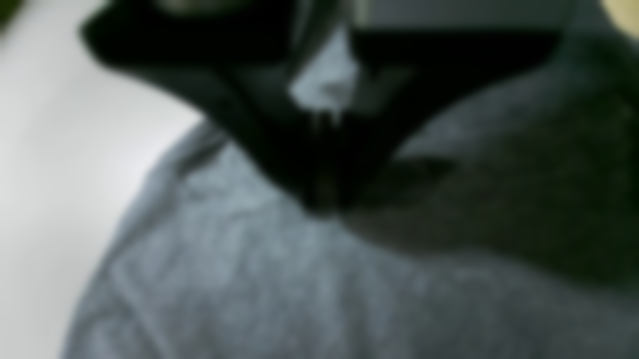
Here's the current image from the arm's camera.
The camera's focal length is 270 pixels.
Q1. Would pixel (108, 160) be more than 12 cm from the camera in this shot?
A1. yes

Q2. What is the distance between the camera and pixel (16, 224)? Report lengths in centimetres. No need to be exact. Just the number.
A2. 27

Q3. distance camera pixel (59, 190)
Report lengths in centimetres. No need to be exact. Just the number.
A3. 26

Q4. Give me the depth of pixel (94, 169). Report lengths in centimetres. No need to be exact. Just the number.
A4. 25

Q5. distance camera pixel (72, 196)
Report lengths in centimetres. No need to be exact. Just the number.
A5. 25

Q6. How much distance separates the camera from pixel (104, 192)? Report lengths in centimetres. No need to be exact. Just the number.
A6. 24

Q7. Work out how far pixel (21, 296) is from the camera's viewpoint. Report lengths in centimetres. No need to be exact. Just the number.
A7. 23

